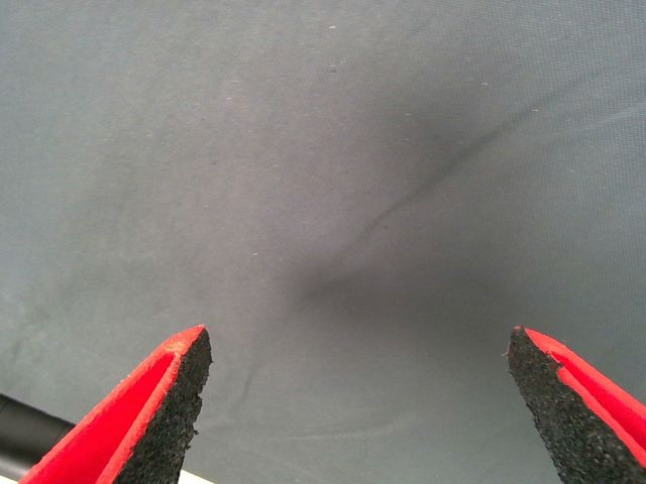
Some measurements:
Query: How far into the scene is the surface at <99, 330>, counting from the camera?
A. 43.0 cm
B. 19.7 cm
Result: B
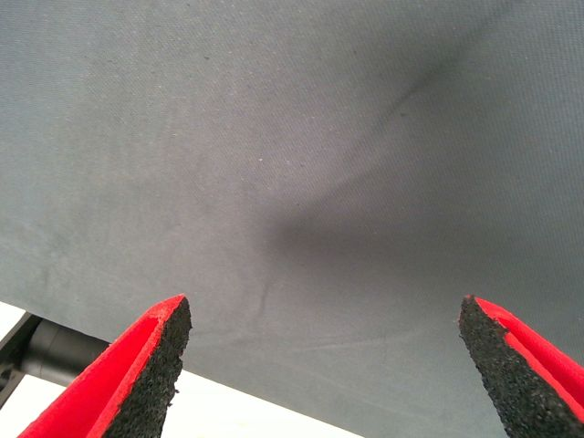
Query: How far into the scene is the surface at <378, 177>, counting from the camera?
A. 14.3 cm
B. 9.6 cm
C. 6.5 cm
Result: A
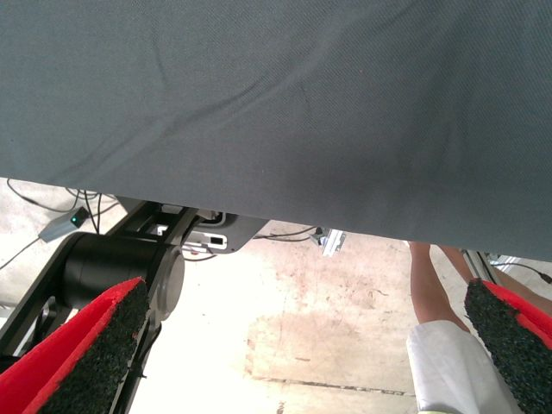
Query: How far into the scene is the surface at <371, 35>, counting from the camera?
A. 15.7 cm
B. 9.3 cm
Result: A
